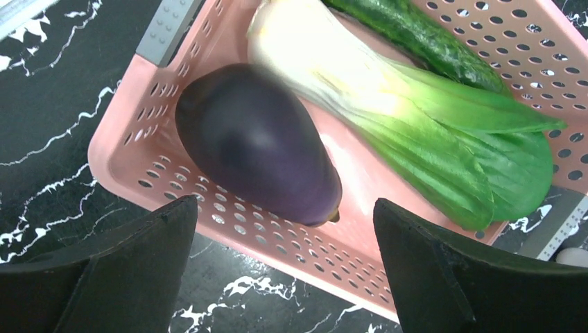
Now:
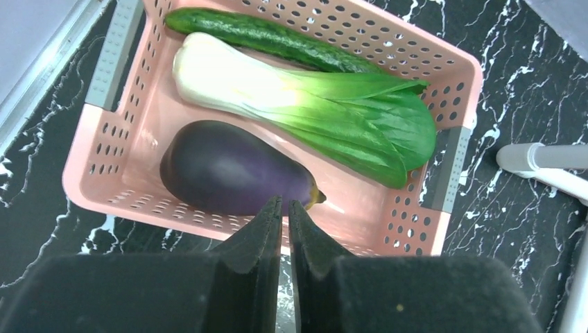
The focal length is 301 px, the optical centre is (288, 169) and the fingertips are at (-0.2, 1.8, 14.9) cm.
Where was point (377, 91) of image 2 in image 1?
[504, 128]
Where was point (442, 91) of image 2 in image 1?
[569, 136]
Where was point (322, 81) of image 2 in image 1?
[435, 92]
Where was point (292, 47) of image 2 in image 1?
[408, 30]
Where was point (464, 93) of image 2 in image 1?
out of view
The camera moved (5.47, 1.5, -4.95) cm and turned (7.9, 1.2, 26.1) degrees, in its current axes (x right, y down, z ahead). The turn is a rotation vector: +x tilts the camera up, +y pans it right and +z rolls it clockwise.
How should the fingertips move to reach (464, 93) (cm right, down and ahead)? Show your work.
Match in image 1: out of view, so can't triangulate
Depth ≈ 27.6 cm
Right of the camera ≈ 16.3 cm
Down from the camera ≈ -7.1 cm
From the fingertips = (right, down, depth) − fingertips = (16.3, -7.1, 27.6) − (-0.2, 1.8, 14.9) = (16.5, -8.9, 12.7) cm
If I closed now, would that point be between the fingertips? no
